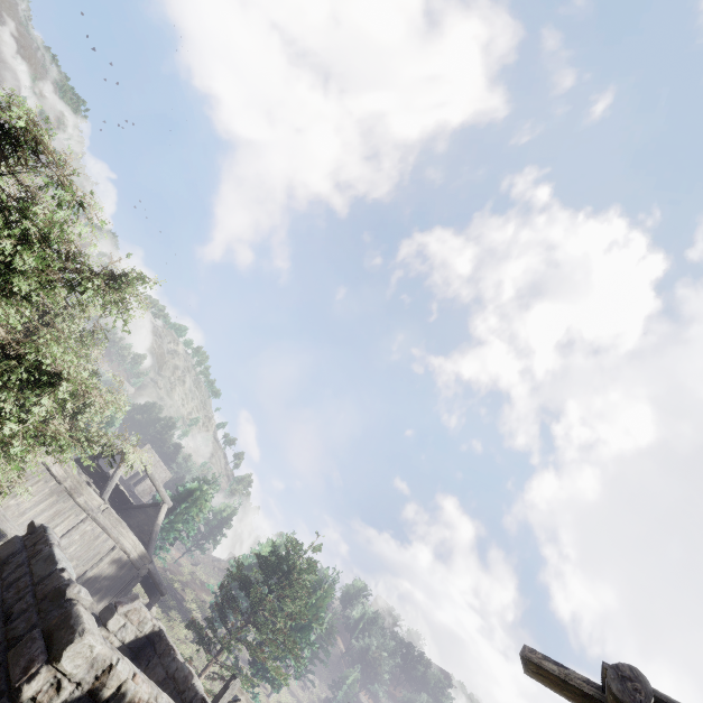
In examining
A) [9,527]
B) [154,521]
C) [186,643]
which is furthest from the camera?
[186,643]

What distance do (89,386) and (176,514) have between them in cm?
3199

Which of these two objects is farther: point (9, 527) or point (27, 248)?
point (9, 527)

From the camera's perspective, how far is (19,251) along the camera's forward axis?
4353 millimetres

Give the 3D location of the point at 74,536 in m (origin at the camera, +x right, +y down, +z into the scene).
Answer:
(-14.06, 9.41, 18.27)

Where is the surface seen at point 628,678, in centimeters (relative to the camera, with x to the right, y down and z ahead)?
(223, 264, 289)

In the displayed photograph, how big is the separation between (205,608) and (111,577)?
33908 mm

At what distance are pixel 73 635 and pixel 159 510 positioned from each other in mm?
23299

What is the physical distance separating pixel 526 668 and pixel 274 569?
21302 millimetres

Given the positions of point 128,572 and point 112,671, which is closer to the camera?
point 112,671

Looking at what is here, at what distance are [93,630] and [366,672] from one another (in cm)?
8783

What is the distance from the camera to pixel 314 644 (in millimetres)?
28193

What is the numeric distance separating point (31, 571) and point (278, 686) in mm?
28428

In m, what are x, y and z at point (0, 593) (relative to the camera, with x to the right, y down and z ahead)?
(-5.93, 4.10, 6.09)

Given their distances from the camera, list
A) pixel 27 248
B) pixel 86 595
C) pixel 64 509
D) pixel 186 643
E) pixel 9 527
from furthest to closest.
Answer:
pixel 186 643 → pixel 64 509 → pixel 9 527 → pixel 86 595 → pixel 27 248

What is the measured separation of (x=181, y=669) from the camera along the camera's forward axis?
31.3 feet

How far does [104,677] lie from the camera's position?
16.6ft

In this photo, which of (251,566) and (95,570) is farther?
(251,566)

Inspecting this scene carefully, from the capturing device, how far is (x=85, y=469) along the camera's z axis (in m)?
25.6

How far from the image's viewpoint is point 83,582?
1849 centimetres

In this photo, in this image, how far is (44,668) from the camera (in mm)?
4585

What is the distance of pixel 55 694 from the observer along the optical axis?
4.66m

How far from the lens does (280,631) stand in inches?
745
